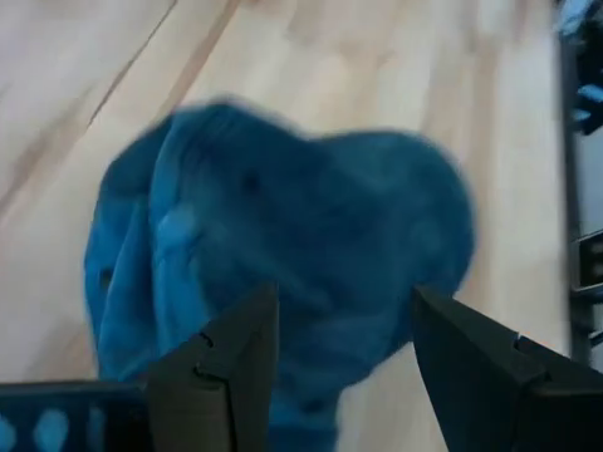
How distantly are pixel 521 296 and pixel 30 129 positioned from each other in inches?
13.86

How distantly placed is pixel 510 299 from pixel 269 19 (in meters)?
0.298

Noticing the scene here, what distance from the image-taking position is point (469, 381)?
0.074m

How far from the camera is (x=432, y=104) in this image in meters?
0.354

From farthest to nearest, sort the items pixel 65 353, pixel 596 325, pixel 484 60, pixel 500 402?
pixel 484 60
pixel 596 325
pixel 65 353
pixel 500 402

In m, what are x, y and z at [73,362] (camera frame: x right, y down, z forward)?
(-0.118, 0.071, 0.211)

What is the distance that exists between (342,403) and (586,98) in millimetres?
630

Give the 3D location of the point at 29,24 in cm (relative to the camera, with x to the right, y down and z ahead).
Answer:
(-19.2, -14.2, 29.1)

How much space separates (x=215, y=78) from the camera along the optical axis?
12.20 inches

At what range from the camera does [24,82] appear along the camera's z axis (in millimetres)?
272

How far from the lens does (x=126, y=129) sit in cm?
27.4

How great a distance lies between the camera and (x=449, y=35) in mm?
401

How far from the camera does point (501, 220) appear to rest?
1.040 feet

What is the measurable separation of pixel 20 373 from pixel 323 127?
9.58 inches

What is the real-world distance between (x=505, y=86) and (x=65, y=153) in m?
0.381

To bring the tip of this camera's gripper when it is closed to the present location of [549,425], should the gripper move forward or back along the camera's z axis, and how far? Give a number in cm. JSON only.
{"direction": "back", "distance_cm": 5.6}

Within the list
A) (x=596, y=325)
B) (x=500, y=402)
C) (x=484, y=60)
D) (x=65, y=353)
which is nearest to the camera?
(x=500, y=402)

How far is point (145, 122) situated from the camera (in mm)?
280

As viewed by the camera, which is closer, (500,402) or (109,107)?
(500,402)

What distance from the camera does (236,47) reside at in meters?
0.328

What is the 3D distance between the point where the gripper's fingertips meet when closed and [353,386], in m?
0.150

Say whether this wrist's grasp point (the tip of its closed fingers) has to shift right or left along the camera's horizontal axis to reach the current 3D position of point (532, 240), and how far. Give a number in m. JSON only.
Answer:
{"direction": "right", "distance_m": 0.170}

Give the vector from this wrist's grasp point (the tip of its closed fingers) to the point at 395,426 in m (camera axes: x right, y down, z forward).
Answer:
(0.042, 0.097, 0.125)

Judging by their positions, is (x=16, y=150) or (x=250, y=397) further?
(x=16, y=150)

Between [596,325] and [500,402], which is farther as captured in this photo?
[596,325]

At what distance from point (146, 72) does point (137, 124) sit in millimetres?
48

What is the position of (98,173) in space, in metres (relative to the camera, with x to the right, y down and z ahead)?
(-0.127, -0.033, 0.257)
